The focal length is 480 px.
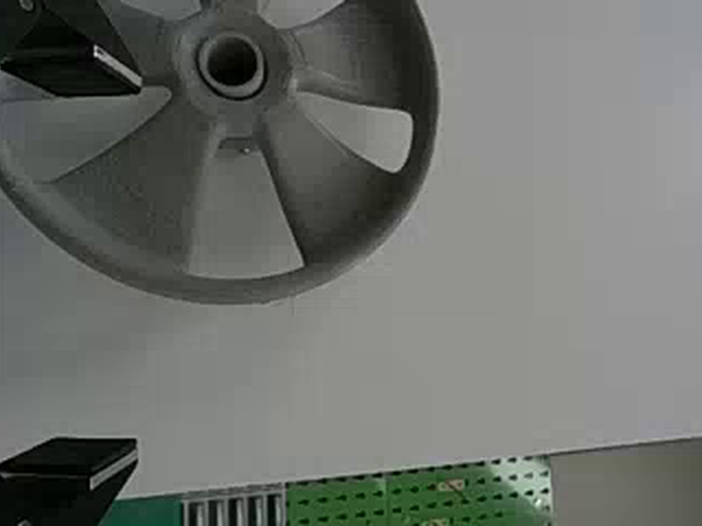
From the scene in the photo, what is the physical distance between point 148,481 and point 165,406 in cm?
5.7

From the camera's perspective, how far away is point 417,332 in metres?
0.406

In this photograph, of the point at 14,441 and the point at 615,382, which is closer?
the point at 14,441

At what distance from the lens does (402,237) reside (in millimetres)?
409

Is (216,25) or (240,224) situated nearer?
(216,25)

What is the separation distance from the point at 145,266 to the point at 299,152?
0.386 feet

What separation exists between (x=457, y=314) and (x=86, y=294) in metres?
0.299

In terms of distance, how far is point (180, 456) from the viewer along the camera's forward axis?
1.211 ft

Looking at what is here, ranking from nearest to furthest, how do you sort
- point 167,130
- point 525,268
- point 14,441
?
point 167,130
point 14,441
point 525,268

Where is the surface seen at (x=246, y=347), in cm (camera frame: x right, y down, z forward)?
(-8.3, 6.8, 38.3)

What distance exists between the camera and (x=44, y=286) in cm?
36.3

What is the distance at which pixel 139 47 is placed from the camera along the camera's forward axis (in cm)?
27.9

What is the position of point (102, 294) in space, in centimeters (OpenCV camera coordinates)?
(-19.1, 2.5, 36.9)

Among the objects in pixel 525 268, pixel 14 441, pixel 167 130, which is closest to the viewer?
pixel 167 130

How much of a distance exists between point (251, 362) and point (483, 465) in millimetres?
1096

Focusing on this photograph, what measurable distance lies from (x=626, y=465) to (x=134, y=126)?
1.617 metres

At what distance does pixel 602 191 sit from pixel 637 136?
7.0 cm

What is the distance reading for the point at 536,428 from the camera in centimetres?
41.8

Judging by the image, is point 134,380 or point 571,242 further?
point 571,242

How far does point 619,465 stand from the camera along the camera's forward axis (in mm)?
1399

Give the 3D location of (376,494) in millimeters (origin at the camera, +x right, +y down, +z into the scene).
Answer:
(66, 601, 1216)

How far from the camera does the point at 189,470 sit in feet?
1.213

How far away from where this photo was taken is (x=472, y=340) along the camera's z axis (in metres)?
0.413
